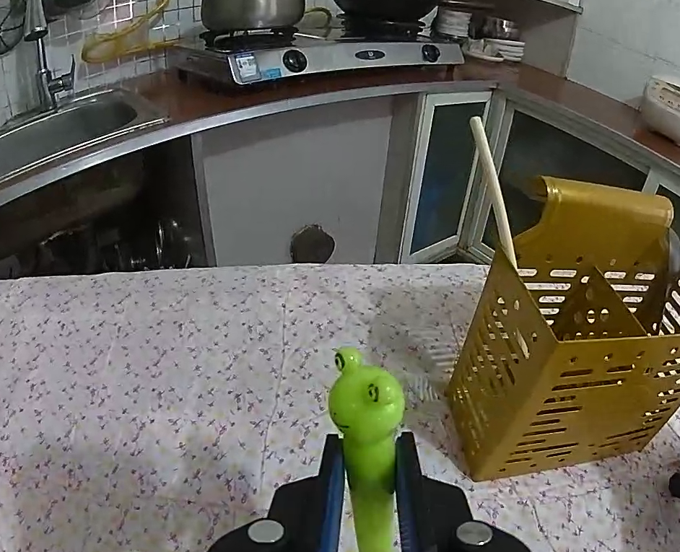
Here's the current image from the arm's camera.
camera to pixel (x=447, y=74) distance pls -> 115.6 cm
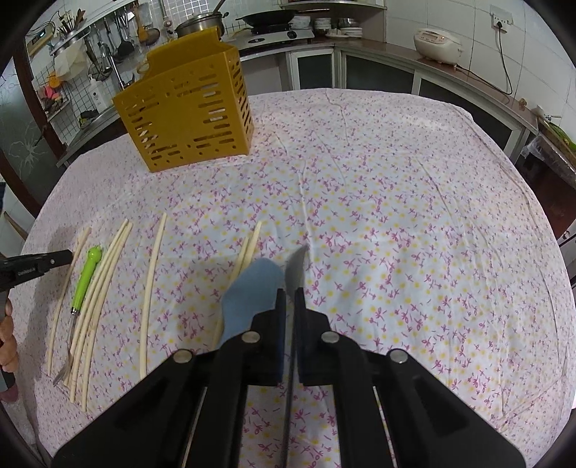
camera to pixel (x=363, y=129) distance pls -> 26.5 cm
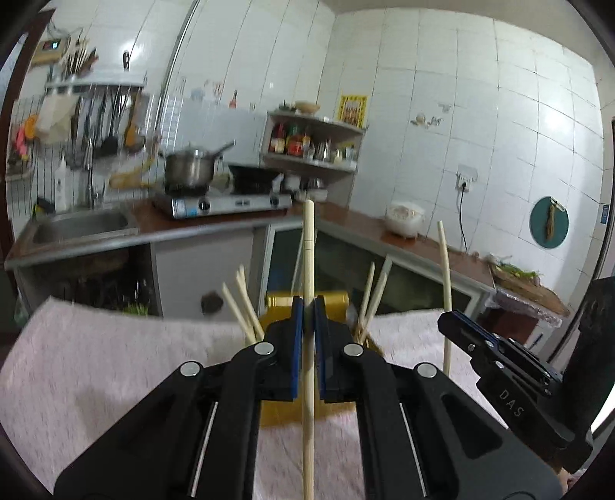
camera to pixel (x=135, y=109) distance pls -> 82.7 cm
